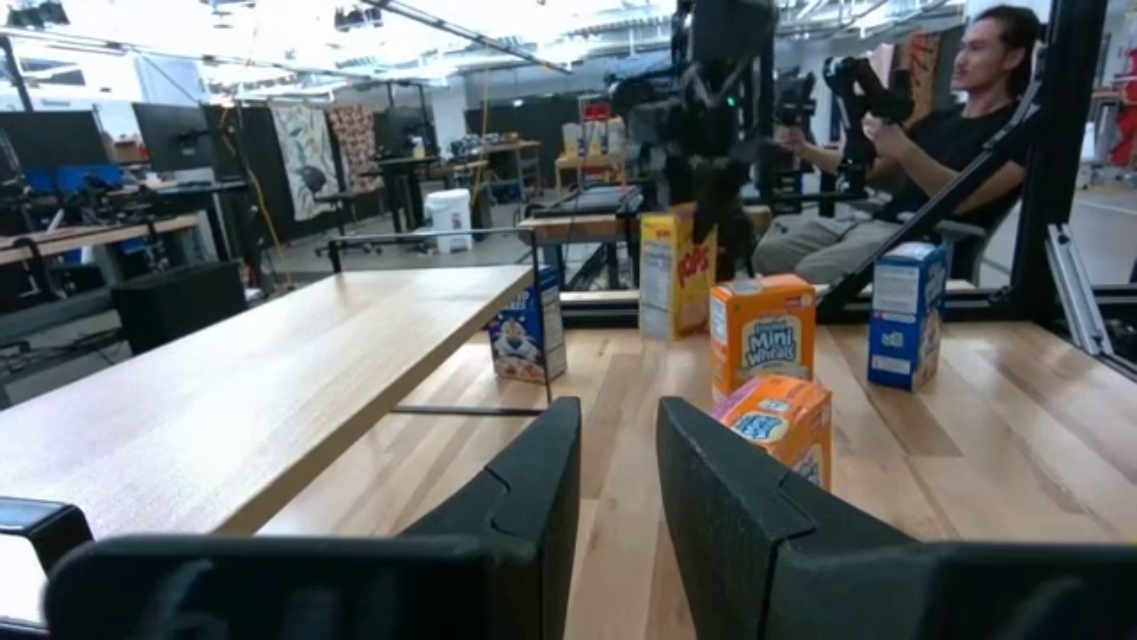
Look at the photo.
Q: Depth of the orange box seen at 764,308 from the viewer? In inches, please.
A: 18 inches, roughly.
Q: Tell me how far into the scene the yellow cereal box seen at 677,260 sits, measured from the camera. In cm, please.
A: It's roughly 57 centimeters from the lens.
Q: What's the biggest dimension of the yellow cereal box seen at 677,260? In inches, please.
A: Looks like 5 inches.
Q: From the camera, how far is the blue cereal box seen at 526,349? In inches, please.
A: The depth is 24 inches.
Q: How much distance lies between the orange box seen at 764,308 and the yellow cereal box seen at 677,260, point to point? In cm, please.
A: Somewhere around 13 centimeters.
